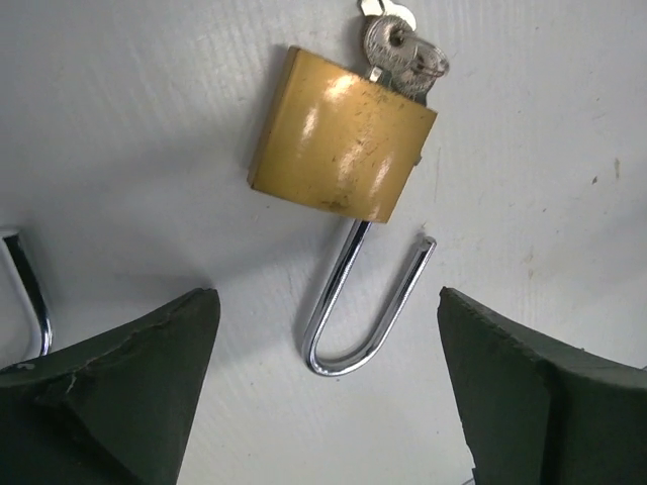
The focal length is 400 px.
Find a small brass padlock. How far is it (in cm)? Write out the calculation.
Pixel: (340, 146)
Edges: (321, 208), (364, 78)
Size in the image = sqrt((364 - 321)^2 + (208 - 78)^2) = 137 px
Real size ≈ 4.4 cm
Depth = focal length * real size / size in the image = 400 * 4.4 / 137 = 12.8 cm
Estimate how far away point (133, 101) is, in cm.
11.4
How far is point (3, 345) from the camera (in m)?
0.130
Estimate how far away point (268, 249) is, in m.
0.153
